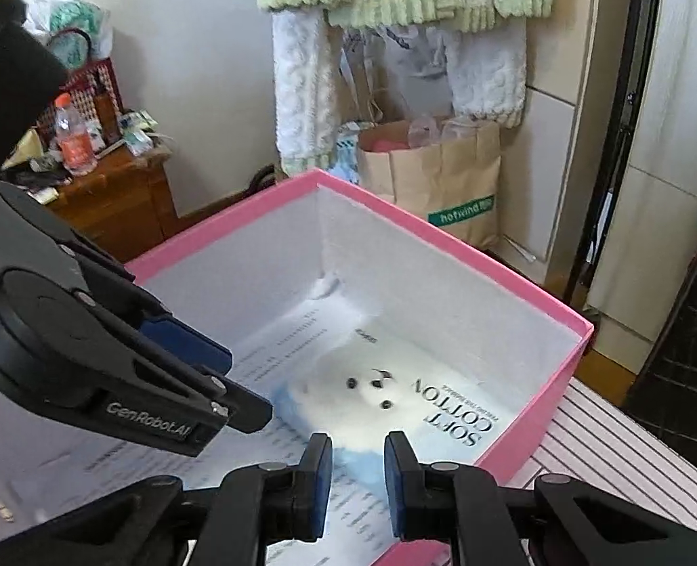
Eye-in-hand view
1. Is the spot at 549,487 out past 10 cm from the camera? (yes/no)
No.
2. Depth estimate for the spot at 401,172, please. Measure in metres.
1.029 m.
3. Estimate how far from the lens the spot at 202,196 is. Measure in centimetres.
151.9 cm.
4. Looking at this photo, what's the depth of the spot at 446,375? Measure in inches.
12.2 in.
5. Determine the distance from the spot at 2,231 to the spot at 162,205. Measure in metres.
0.963 m.
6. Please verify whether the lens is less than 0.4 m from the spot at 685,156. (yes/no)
No.
